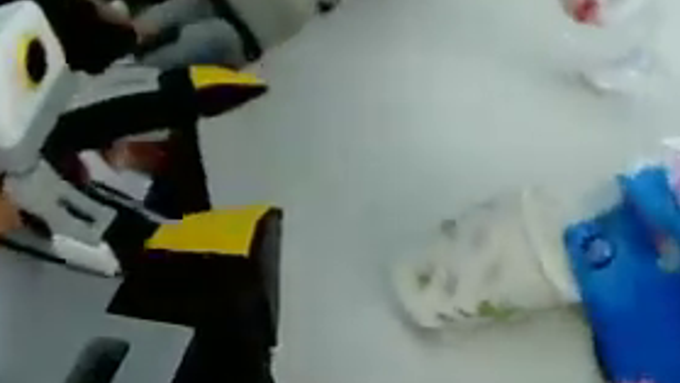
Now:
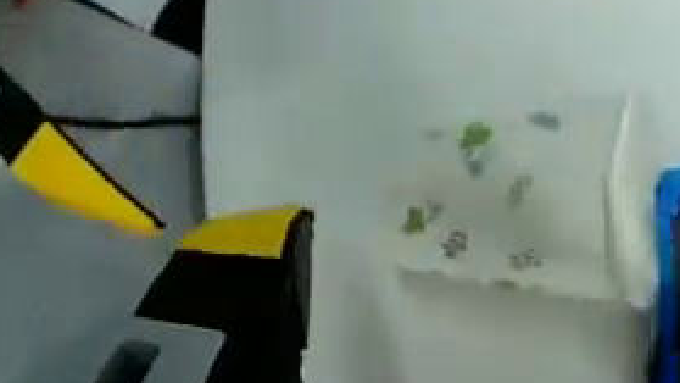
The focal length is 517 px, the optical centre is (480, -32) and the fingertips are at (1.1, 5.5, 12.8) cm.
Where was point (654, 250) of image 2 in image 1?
[572, 275]
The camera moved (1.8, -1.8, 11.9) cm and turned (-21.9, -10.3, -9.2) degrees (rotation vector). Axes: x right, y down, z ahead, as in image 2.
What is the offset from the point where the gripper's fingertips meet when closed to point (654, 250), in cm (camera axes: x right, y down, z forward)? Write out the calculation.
Same point in image 1: (572, 275)
Lens distortion: too large to triangulate
Estimated depth ≈ 13.4 cm
Right of the camera ≈ 5.3 cm
Down from the camera ≈ 8.6 cm
From the fingertips = (right, down, depth) - fingertips = (5.3, 8.6, 13.4) - (1.1, 5.5, 12.8) = (4.2, 3.1, 0.6) cm
Between the fingers? no
